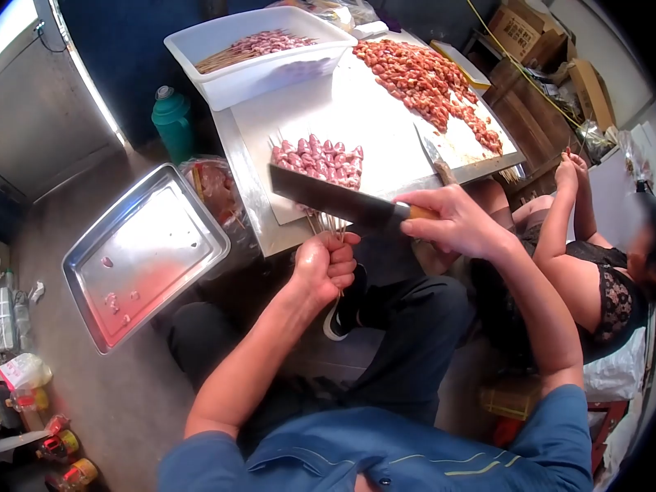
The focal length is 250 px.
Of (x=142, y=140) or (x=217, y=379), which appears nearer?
(x=217, y=379)

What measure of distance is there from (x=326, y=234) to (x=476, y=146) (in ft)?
1.653

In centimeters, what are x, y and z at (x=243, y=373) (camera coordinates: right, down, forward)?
(-10.1, 15.6, 26.6)

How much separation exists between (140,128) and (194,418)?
44.05 inches

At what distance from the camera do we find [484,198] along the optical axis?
1.986 ft

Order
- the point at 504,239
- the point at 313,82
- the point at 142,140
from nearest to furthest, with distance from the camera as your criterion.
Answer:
the point at 504,239, the point at 313,82, the point at 142,140

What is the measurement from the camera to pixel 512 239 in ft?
0.740

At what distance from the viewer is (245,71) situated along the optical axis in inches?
13.48

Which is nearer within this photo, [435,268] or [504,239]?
[504,239]

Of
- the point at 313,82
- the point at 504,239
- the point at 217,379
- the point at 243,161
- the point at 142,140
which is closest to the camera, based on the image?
the point at 504,239

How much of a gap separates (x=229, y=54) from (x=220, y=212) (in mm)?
421

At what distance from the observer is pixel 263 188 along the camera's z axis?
379 millimetres

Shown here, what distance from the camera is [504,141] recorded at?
0.583m

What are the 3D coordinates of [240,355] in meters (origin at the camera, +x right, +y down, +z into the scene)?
(-0.107, 0.136, 0.279)

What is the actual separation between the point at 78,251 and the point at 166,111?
509 millimetres

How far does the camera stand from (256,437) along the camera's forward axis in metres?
0.278

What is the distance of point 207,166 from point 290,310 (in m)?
0.484

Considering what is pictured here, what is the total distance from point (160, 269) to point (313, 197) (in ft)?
1.483

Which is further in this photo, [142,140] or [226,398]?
[142,140]

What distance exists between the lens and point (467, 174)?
484 millimetres

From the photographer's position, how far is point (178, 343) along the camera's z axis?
11.66 inches

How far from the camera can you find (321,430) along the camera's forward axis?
26.8 centimetres

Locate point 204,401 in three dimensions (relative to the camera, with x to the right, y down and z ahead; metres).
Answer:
(-0.149, 0.195, 0.242)
